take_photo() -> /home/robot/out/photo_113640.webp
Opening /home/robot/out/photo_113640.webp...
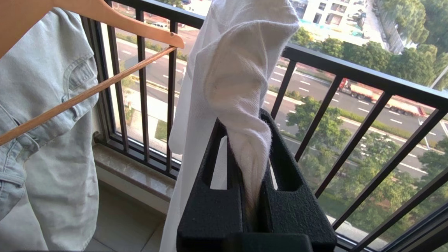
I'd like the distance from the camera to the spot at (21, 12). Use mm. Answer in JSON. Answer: {"answer_mm": 223}
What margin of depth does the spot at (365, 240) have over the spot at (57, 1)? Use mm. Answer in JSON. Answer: {"answer_mm": 797}
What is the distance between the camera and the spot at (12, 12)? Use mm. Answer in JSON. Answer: {"answer_mm": 215}
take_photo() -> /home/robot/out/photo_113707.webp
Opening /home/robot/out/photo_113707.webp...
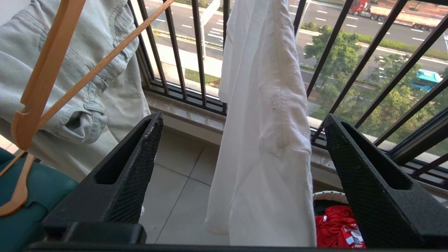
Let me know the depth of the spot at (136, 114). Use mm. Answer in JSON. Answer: {"answer_mm": 678}
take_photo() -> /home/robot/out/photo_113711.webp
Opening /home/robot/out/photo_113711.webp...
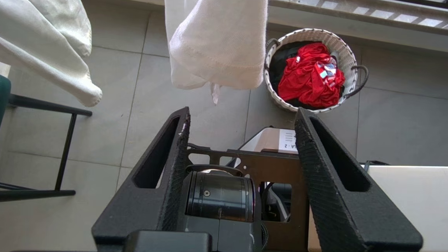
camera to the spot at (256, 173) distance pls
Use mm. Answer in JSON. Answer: {"answer_mm": 403}
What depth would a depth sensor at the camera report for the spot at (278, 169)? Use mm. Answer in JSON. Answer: {"answer_mm": 401}
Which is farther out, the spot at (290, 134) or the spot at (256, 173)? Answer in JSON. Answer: {"answer": "spot at (290, 134)"}
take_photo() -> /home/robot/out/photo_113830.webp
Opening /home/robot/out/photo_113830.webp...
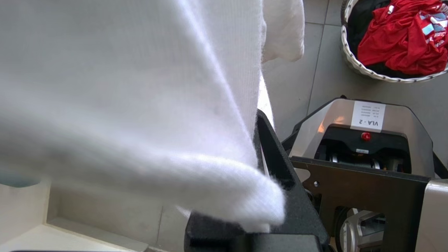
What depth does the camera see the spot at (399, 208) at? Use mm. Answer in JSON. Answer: {"answer_mm": 270}
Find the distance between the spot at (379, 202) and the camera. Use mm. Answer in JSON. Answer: {"answer_mm": 274}
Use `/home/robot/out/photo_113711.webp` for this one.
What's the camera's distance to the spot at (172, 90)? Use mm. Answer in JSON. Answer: {"answer_mm": 1249}
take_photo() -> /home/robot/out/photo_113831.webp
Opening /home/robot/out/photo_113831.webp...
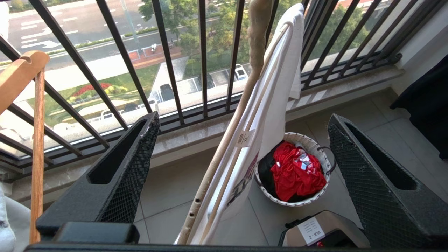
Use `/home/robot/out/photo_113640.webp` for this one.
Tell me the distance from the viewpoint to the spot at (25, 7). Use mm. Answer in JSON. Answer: {"answer_mm": 225}
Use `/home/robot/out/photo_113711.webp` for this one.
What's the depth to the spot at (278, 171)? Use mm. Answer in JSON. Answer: {"answer_mm": 401}
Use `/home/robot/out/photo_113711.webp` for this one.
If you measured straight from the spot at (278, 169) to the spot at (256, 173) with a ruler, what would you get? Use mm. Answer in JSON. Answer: {"answer_mm": 36}
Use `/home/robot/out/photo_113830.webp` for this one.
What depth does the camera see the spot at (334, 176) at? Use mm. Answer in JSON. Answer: {"answer_mm": 281}
